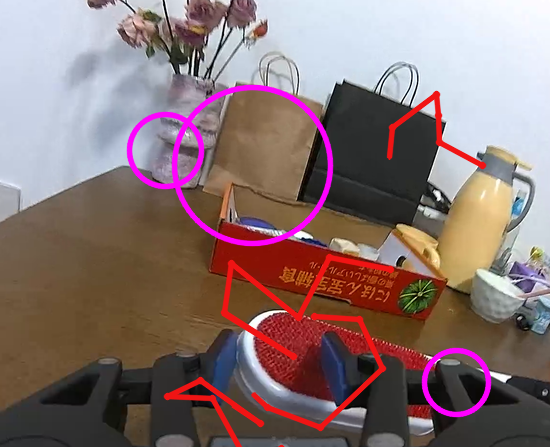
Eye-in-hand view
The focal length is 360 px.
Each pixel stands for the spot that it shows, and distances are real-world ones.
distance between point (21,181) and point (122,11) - 21.6 in
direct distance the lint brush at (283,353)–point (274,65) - 30.1 in
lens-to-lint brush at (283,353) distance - 5.6 in
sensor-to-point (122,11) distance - 28.8 in
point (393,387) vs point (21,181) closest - point (393,387)
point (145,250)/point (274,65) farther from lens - point (274,65)
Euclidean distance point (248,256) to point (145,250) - 5.3 in
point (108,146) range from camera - 32.7 in
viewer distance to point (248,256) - 16.8 in
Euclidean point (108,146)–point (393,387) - 35.9 in
